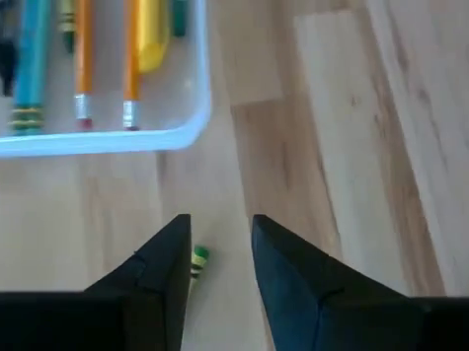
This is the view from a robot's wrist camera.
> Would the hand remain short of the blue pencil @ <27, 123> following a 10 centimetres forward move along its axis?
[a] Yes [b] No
[b]
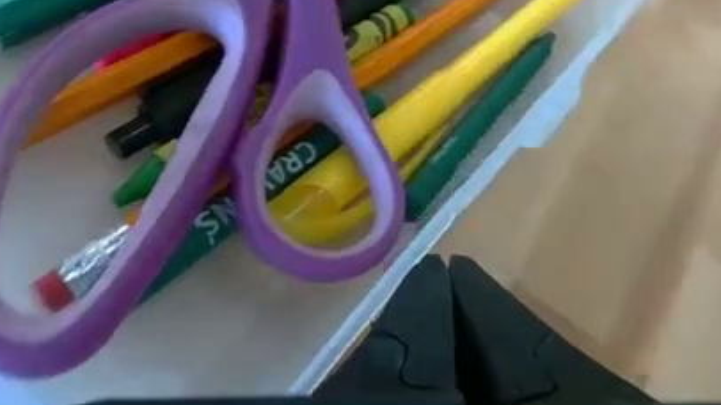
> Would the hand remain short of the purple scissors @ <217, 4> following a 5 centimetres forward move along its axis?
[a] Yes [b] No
[b]
